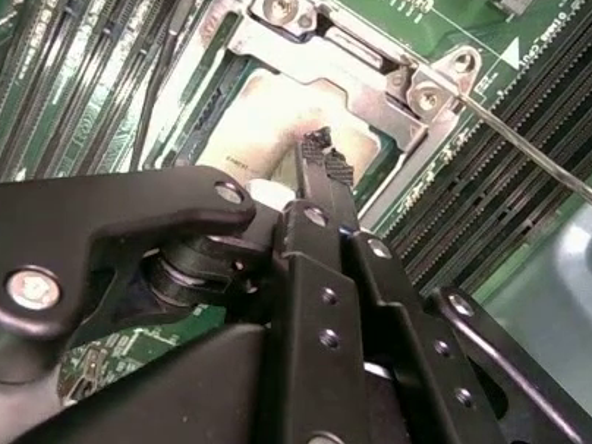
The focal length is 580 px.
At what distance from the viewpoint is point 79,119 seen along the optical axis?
156 mm

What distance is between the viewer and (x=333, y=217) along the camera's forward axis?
131 millimetres

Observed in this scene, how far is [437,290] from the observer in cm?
12.3

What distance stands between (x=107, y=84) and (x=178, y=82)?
19 millimetres

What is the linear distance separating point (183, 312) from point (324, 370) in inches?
1.61

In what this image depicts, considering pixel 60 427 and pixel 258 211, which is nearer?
pixel 60 427

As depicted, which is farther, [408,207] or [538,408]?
[408,207]

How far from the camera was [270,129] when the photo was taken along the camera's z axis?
156mm

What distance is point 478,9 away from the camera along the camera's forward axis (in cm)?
15.0

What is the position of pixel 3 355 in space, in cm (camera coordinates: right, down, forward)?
(-3.3, 1.5, 6.4)

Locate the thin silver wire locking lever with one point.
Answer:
(554, 172)

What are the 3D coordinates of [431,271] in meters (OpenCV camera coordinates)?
(0.044, 0.016, 0.193)

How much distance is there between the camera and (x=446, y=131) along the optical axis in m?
0.17

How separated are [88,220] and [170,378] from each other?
27 mm

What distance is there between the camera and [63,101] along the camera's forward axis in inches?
6.02

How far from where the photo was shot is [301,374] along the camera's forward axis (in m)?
0.07

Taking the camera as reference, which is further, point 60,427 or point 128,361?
point 128,361

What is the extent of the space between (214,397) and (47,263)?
0.03m
